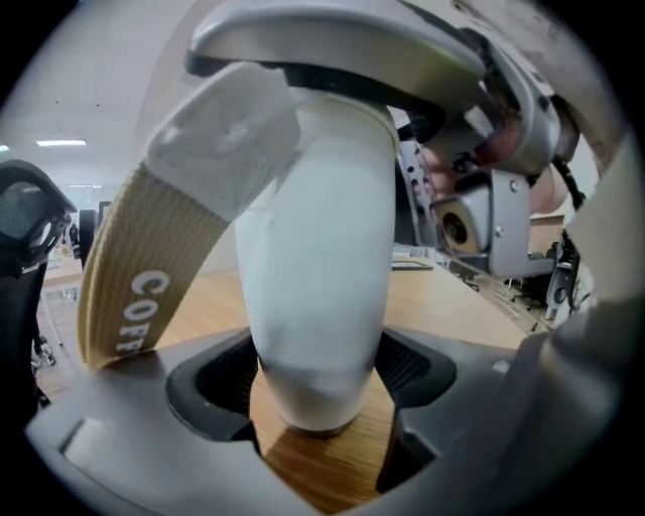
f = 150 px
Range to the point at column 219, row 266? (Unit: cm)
It's 54.0 cm away.
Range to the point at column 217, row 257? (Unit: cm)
It's 53.2 cm away.
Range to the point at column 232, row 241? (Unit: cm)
It's 59.1 cm away.
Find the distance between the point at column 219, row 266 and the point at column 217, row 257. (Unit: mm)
My estimate is 37 mm.
